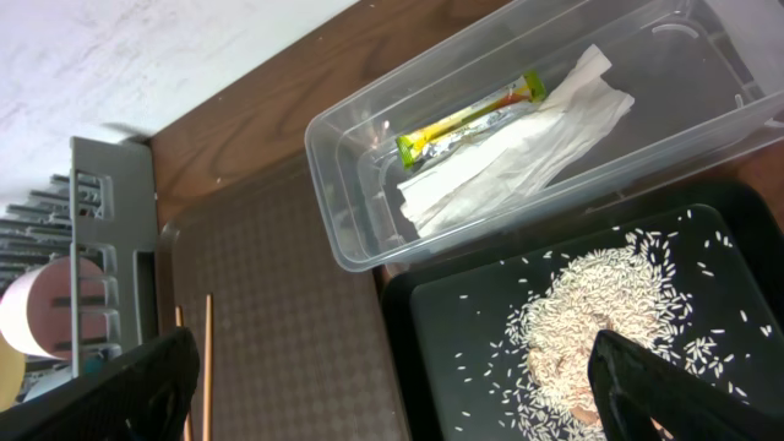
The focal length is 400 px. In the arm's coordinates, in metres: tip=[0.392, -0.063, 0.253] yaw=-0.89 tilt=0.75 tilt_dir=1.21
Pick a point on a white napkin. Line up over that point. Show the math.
White napkin: at (505, 167)
Going straight down, the gripper lands at: (526, 320)
Offset right in the picture: about -0.008 m
Offset up in the picture: about 0.128 m
Picture right, in the arm's axes = (cos(yaw), sin(yaw)) = (cos(-0.89), sin(-0.89)) = (0.629, -0.777)
Picture up, in the arm's axes = (-sin(yaw), cos(yaw)) = (0.777, 0.629)
Move = offset right * picture right + offset up * picture up = -0.008 * (0.629, -0.777) + 0.128 * (0.777, 0.629) = (0.094, 0.087) m
Goal = tip + move = (0.392, -0.063) + (0.094, 0.087) = (0.486, 0.024) m
Distance to move = sqrt(0.094^2 + 0.087^2) = 0.128 m
Lined up to begin with (within 0.02 m)? 0.128 >= 0.02, so no
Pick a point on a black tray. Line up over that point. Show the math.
Black tray: at (436, 328)
Going straight down, the gripper lands at: (526, 320)
Offset right in the picture: about -0.077 m
Offset up in the picture: about -0.010 m
Picture right, in the arm's axes = (cos(yaw), sin(yaw)) = (cos(-0.89), sin(-0.89)) = (0.629, -0.777)
Picture up, in the arm's axes = (-sin(yaw), cos(yaw)) = (0.777, 0.629)
Move = offset right * picture right + offset up * picture up = -0.077 * (0.629, -0.777) + (-0.010) * (0.777, 0.629) = (-0.056, 0.054) m
Goal = tip + move = (0.392, -0.063) + (-0.056, 0.054) = (0.336, -0.009) m
Distance to move = sqrt((-0.056)^2 + 0.054^2) = 0.078 m
Lined up to begin with (within 0.02 m)? 0.078 >= 0.02, so no
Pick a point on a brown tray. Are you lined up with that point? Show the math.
Brown tray: at (303, 381)
Going straight down, the gripper lands at: (526, 320)
Offset right in the picture: about -0.216 m
Offset up in the picture: about -0.065 m
Picture right, in the arm's axes = (cos(yaw), sin(yaw)) = (cos(-0.89), sin(-0.89)) = (0.629, -0.777)
Picture up, in the arm's axes = (-sin(yaw), cos(yaw)) = (0.777, 0.629)
Move = offset right * picture right + offset up * picture up = -0.216 * (0.629, -0.777) + (-0.065) * (0.777, 0.629) = (-0.186, 0.127) m
Goal = tip + move = (0.392, -0.063) + (-0.186, 0.127) = (0.206, 0.064) m
Distance to move = sqrt((-0.186)^2 + 0.127^2) = 0.225 m
Lined up (within 0.02 m)? 0.225 >= 0.02, so no
